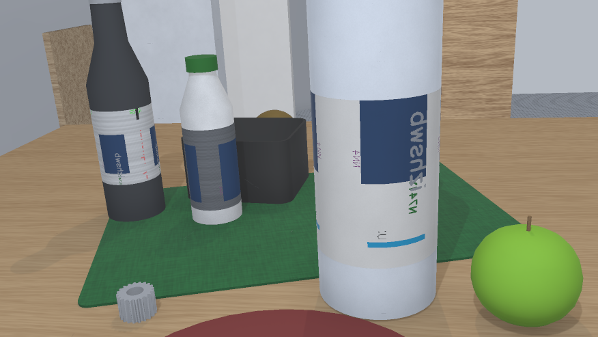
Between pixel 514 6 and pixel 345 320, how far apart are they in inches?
58.50

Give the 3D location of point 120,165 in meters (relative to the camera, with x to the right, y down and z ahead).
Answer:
(-0.177, -0.003, 0.571)

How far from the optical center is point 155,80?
6.889ft

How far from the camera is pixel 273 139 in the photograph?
70.1cm

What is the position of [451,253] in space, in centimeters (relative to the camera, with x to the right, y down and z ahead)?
(12.9, 7.2, 48.9)

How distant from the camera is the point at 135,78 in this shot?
1.829 ft

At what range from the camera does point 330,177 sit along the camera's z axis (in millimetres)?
384

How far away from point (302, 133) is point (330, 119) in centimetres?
28.5

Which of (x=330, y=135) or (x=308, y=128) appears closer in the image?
(x=330, y=135)

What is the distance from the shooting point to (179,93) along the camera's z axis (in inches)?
82.76

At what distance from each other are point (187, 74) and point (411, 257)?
5.890 ft

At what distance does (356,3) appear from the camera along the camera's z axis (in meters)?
0.336

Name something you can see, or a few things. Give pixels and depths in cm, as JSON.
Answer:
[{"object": "bottle", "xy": [209, 144], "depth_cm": 54.6}, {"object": "gear", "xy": [136, 302], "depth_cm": 41.2}]

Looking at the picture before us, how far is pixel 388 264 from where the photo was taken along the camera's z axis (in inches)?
15.24

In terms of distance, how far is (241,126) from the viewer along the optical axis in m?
0.705

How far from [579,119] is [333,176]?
0.648 metres

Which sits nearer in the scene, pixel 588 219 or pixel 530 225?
pixel 530 225

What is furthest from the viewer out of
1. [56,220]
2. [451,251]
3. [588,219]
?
[56,220]
